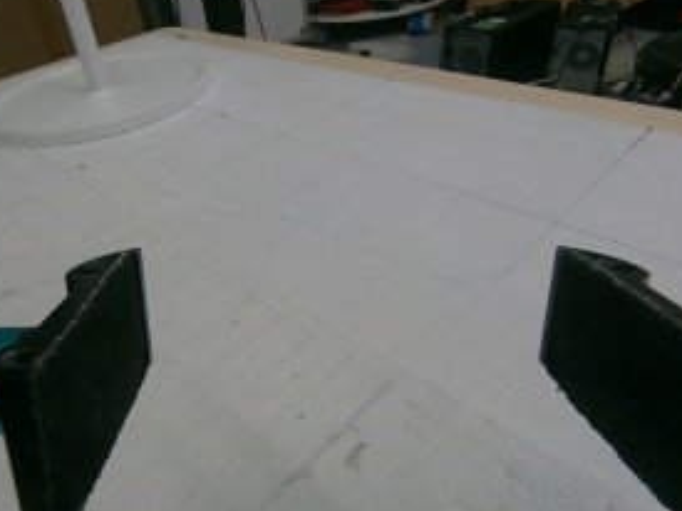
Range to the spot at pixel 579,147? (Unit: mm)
About 339 mm.
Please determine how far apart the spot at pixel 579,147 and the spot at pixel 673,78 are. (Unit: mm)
Just about 848 mm.
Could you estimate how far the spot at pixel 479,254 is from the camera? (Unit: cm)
26.0 cm or so.
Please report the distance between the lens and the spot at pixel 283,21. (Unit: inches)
Depth: 97.4 in.
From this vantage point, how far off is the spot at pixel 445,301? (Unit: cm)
The camera is 23.5 cm from the spot at pixel 445,301.
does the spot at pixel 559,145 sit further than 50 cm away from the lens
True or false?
False
